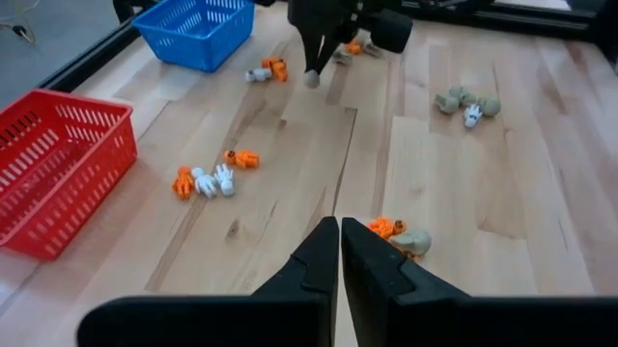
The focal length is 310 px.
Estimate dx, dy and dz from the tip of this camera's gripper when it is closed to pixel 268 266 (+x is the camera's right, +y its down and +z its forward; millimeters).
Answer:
(-45, 56, 149)

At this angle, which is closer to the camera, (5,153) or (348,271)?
(348,271)

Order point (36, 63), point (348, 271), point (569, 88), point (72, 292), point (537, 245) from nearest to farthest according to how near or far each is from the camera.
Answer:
point (348, 271) → point (72, 292) → point (537, 245) → point (569, 88) → point (36, 63)

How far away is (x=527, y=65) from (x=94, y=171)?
576 millimetres

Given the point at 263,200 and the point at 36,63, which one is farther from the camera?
the point at 36,63

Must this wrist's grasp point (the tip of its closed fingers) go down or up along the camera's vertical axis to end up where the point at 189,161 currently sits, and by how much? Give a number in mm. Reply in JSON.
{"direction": "up", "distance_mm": 35}

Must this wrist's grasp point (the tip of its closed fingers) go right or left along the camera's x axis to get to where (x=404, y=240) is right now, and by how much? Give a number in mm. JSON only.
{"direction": "right", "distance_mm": 67}

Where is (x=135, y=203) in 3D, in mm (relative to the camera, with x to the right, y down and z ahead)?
(-166, 26, 293)

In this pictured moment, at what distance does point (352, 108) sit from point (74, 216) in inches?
12.07

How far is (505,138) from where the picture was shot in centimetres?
36.6

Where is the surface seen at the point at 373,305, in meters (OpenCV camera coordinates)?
(0.014, 0.029, 0.070)

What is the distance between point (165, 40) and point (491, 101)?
419mm

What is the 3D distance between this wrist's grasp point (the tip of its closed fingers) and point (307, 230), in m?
0.174

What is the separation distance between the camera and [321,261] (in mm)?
72

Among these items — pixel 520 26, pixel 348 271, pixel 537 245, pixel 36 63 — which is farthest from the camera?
pixel 36 63

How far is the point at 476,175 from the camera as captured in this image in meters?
0.327

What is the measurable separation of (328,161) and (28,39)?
270.6cm

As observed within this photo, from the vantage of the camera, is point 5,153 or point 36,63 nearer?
point 5,153

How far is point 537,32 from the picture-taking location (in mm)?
524

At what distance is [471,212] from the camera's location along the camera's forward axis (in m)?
0.298

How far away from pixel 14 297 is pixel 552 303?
33.3cm

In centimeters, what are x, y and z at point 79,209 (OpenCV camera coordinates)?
(-19.8, 2.9, 26.5)

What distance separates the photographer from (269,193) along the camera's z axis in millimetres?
305

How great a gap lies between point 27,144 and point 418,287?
38.7 centimetres

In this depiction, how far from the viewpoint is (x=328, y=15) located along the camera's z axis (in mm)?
290

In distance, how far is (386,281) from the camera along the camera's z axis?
6.4 cm

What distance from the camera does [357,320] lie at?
0.083 meters
